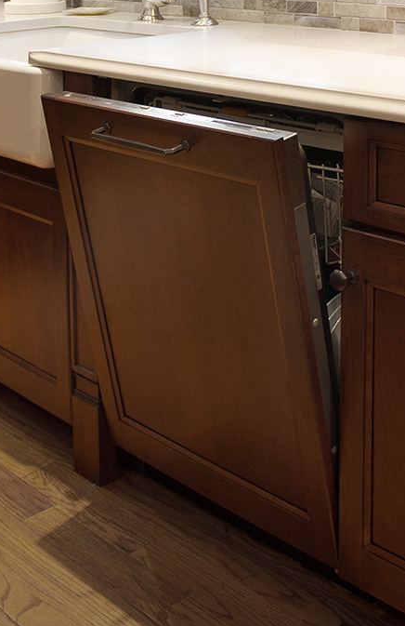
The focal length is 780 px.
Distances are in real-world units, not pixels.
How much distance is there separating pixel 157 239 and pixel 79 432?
63cm

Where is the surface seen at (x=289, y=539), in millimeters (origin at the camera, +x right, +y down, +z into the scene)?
(148, 387, 1320)

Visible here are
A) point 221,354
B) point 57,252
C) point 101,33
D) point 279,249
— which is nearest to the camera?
point 279,249

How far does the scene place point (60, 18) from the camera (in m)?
2.08

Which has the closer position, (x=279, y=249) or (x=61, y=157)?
(x=279, y=249)

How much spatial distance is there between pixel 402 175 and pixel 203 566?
0.83 meters

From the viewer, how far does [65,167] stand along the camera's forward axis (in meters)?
1.31

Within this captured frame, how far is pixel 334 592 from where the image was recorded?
136cm

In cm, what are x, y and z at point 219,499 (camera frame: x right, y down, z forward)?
(3, 34, 142)

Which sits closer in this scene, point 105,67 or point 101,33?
point 105,67

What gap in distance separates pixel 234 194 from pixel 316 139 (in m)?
0.21

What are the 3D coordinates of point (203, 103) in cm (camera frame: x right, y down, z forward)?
(0, -36, 135)

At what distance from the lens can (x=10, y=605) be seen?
1.34m

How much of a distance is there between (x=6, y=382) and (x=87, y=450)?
330 millimetres

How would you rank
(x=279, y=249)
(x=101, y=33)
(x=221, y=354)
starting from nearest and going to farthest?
(x=279, y=249) → (x=221, y=354) → (x=101, y=33)

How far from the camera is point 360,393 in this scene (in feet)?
3.61

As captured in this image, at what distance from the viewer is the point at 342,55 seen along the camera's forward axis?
1285mm

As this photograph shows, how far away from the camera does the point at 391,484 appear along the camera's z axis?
1.12 m

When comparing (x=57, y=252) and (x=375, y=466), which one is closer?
(x=375, y=466)

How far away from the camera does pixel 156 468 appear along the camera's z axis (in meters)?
1.55

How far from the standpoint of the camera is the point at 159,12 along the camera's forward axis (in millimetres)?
1928

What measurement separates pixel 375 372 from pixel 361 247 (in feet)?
0.58

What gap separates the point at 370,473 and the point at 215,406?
29cm
